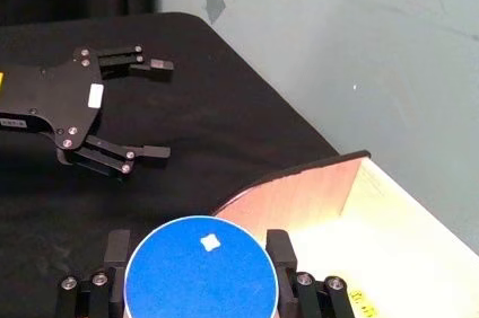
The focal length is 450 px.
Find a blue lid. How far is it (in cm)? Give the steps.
Location: (199, 275)
Opposite edges: (125, 280), (275, 277)
Apparent size = sqrt((275 - 125)^2 + (280 - 277)^2) = 150 px
Real size: about 4.7 cm
Distance from the camera = focal length * real size / apparent size = 450 * 4.7 / 150 = 14.1 cm
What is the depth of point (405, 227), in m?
0.252
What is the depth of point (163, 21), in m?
0.775
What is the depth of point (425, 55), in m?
0.383
